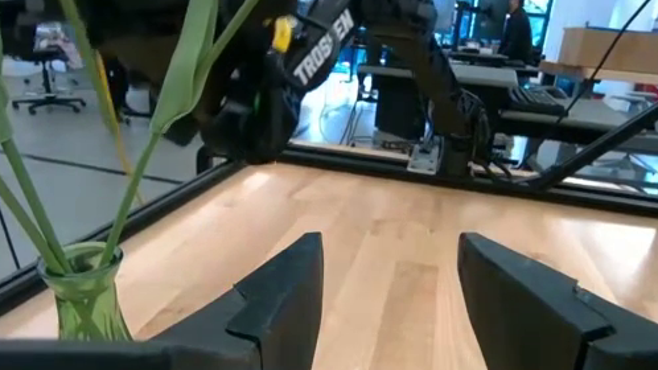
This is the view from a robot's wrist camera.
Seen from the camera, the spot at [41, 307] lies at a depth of 39.0 cm.
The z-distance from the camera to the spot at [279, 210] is 61.5 cm.
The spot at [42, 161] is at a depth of 343.2 cm.
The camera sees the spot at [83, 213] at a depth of 264.4 cm.
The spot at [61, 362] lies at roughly 3.6 cm from the camera.
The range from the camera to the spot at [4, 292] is 37.9 cm.
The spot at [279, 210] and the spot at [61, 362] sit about 58.1 cm from each other.
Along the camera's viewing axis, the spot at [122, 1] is 21.5 cm out.
